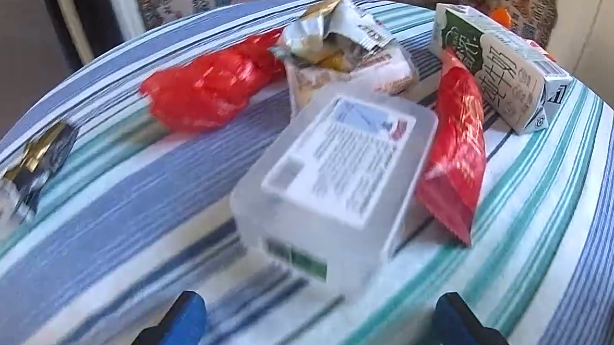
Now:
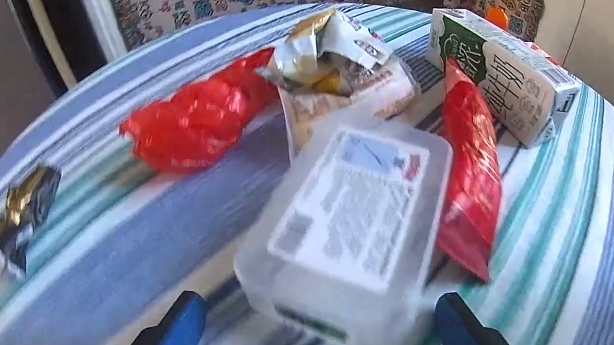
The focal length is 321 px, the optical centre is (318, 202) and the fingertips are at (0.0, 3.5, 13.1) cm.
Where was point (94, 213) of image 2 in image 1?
[108, 166]
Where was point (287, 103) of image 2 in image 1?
[292, 75]
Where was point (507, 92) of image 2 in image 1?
[501, 81]
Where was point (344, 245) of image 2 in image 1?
[330, 186]
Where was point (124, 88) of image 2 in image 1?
[144, 61]
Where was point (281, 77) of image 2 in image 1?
[289, 54]
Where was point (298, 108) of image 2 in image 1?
[302, 80]
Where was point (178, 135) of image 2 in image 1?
[192, 96]
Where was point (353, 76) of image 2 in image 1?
[357, 60]
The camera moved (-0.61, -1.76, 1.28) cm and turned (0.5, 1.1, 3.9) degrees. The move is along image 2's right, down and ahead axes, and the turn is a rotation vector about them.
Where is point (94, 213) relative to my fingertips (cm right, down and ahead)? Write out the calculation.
In image 1: (108, 166)
Lens distortion: too large to triangulate
Depth: about 14.7 cm
Right of the camera: about -12.5 cm
Down from the camera: about 0.6 cm
Offset = (right, down, depth) - fingertips = (-12.5, 0.6, 14.7) - (0.0, 3.5, 13.1) = (-12.5, -2.9, 1.6) cm
Between the fingers? no
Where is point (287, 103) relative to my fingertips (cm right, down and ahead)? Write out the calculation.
In image 1: (292, 75)
Lens distortion: too large to triangulate
Depth: about 15.0 cm
Right of the camera: about -1.5 cm
Down from the camera: about -4.8 cm
Offset = (right, down, depth) - fingertips = (-1.5, -4.8, 15.0) - (0.0, 3.5, 13.1) = (-1.5, -8.3, 1.9) cm
Between the fingers? no
